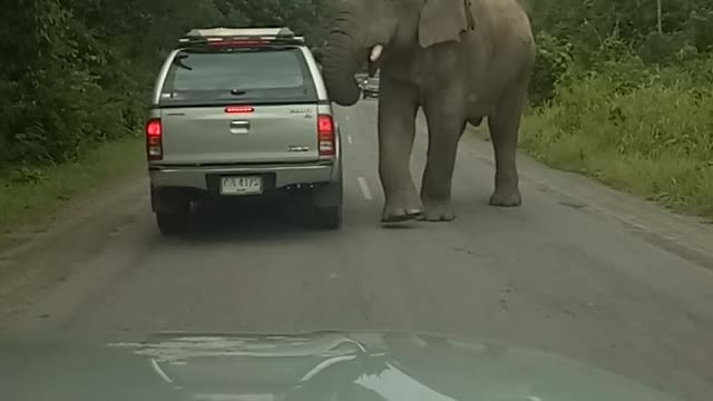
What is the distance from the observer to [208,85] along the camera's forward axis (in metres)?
12.6

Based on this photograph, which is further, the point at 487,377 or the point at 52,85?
the point at 52,85

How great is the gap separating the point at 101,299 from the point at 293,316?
1.74 m

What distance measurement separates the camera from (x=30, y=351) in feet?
13.3

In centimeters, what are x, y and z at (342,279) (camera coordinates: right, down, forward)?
(-11, 64, 1053)

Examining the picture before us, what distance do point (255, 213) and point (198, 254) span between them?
295 centimetres

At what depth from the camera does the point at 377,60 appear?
45.0 feet

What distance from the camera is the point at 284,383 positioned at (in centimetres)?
328

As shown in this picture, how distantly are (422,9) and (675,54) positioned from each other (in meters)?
21.1

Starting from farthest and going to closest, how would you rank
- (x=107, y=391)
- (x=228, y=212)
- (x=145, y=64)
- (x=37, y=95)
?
(x=145, y=64) → (x=37, y=95) → (x=228, y=212) → (x=107, y=391)

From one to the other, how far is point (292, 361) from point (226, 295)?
6.36m

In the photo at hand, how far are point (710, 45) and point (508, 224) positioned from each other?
20.9m

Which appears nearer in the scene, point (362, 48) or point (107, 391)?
point (107, 391)

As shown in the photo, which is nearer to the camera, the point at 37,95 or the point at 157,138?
the point at 157,138

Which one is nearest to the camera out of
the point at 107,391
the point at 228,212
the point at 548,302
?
the point at 107,391

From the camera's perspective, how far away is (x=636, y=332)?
8508 mm

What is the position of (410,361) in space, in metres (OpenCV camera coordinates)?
(0.15, 0.46, 3.66)

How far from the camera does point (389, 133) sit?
1420 cm

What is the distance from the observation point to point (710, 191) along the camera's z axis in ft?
52.4

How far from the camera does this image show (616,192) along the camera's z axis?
18.4 m

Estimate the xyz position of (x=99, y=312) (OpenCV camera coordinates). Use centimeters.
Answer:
(-185, 81, 926)

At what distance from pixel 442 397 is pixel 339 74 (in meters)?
10.3

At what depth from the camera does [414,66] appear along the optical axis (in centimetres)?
1416
